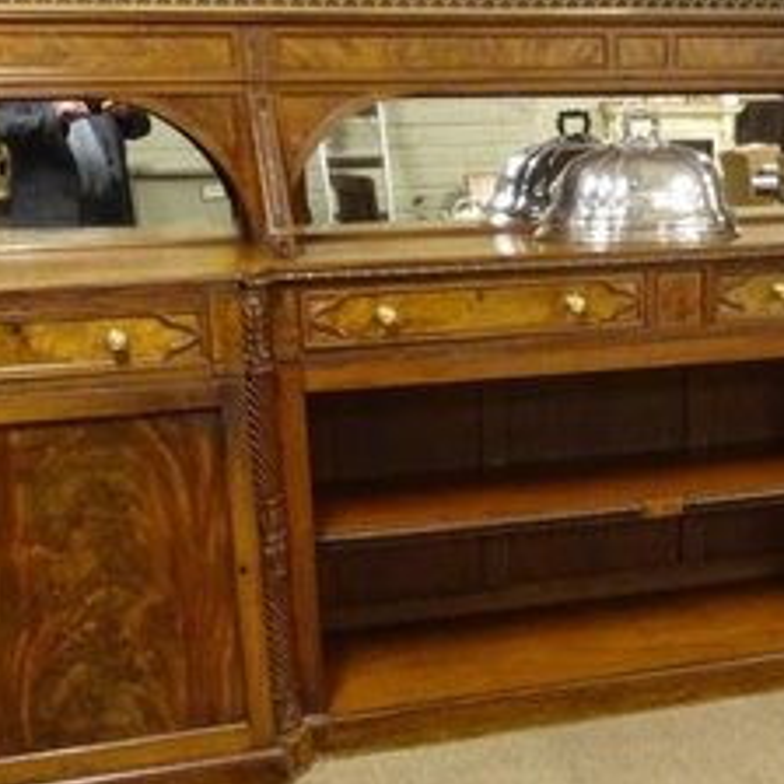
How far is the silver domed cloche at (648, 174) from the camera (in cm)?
214.1
